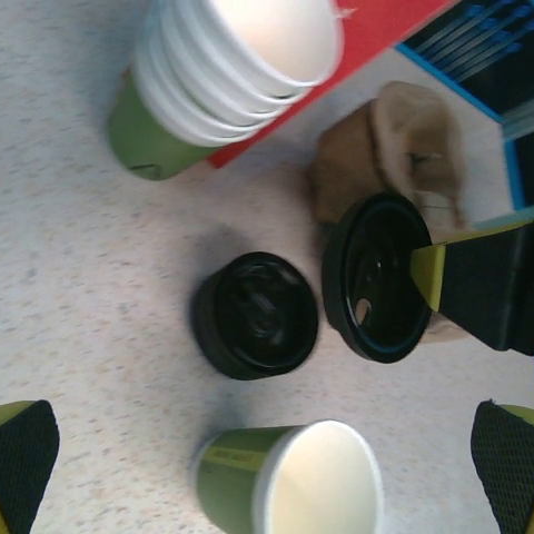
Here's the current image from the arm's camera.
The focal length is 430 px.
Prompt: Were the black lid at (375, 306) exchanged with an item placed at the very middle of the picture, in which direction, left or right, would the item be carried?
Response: right

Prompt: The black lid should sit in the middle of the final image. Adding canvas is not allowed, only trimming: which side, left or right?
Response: left

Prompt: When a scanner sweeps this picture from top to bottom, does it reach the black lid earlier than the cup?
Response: yes

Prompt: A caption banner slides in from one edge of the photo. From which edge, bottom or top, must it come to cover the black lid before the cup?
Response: top

